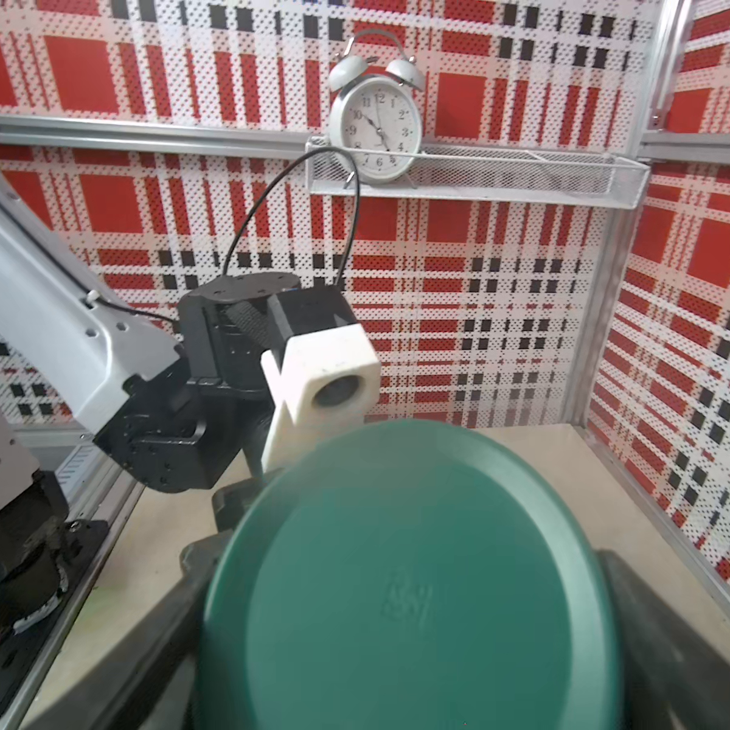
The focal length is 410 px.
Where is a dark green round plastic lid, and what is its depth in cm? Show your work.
Pixel: (408, 601)
Edges: (215, 575), (601, 575)
Apparent size = 601 - 215 = 386 px
True size ≈ 7.6 cm
Distance from the camera = focal length × true size / apparent size = 410 × 7.6 / 386 = 8.1 cm
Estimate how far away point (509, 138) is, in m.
0.607
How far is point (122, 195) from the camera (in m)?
0.563
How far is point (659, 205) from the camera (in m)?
0.613
